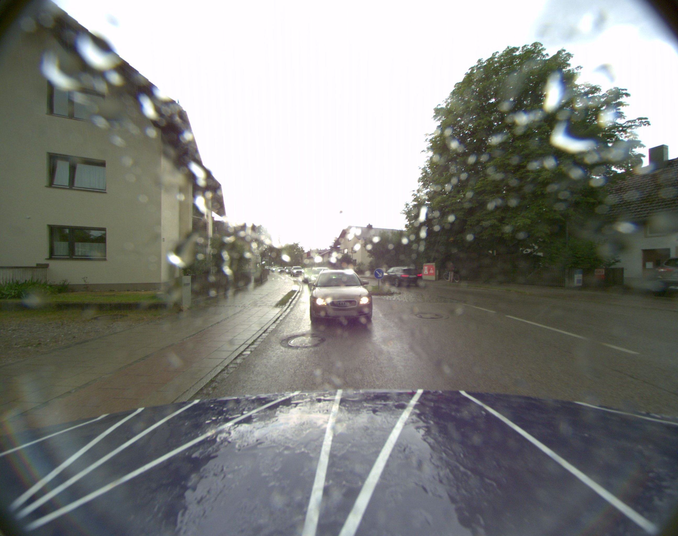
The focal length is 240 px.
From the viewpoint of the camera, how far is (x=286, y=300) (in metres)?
10.6

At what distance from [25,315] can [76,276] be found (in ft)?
13.3

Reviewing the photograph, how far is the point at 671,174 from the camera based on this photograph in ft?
46.1

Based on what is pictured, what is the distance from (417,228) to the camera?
17.0m

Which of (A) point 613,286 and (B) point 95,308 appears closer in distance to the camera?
(B) point 95,308

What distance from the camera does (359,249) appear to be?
159ft

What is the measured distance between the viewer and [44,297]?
8.11 meters

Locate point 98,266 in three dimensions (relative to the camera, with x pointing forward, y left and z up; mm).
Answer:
(10244, 10414, 171)

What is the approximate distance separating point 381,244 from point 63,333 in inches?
1108

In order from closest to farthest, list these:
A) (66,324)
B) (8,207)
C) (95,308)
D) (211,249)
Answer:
(66,324) → (95,308) → (8,207) → (211,249)

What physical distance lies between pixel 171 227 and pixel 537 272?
20.6 metres

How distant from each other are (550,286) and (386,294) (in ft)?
29.9

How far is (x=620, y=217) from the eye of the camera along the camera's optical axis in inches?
536

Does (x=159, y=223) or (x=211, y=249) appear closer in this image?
(x=159, y=223)

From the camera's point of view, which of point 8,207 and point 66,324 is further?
point 8,207

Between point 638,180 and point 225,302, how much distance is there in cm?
2589

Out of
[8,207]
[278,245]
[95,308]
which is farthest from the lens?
[278,245]

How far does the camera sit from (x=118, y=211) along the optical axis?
34.4 ft

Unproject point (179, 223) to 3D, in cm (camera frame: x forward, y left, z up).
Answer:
(1466, 988, 289)

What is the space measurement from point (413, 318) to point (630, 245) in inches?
610

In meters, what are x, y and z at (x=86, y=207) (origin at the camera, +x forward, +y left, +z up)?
(10.08, 10.73, 2.67)

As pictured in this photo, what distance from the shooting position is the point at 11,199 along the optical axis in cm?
922

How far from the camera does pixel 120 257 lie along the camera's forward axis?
1053 centimetres
